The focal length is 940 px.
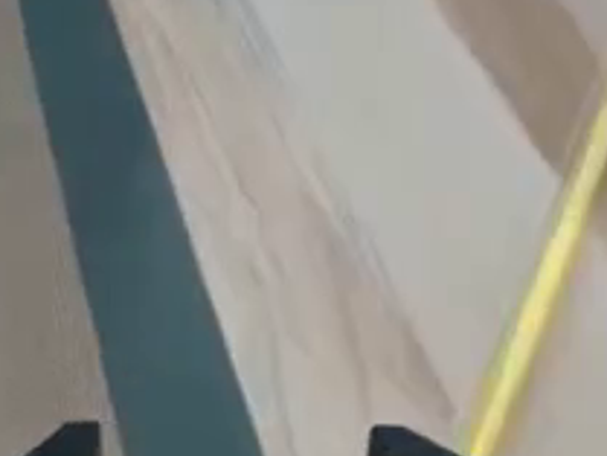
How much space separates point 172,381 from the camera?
198 mm

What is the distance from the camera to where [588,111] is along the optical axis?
0.23 metres

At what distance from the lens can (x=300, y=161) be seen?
23.4 centimetres

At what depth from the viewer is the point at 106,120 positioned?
9.87 inches

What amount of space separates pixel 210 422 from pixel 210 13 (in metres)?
0.13

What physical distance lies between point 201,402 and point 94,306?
38 mm

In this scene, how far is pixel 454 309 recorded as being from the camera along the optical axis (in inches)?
8.02

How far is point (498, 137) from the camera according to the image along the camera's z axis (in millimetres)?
232

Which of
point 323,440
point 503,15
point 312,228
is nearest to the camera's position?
point 323,440

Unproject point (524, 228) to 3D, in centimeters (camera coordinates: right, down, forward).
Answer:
(4.7, 0.0, 21.5)

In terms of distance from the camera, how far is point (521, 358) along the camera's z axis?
195 millimetres

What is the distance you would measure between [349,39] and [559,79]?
54mm

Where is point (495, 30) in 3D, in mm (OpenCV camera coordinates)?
(47, -50, 256)

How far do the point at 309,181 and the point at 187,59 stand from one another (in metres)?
0.06

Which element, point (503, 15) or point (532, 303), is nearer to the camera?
point (532, 303)

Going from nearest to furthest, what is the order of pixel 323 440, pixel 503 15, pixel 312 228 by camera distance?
1. pixel 323 440
2. pixel 312 228
3. pixel 503 15

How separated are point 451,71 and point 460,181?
0.04 metres

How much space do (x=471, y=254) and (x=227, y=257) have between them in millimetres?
54

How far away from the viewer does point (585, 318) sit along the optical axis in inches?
7.85

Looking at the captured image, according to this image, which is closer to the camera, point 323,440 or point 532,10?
point 323,440

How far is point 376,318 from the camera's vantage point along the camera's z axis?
20.4 centimetres

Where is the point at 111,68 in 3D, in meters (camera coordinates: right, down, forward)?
(-0.055, -0.045, 0.264)
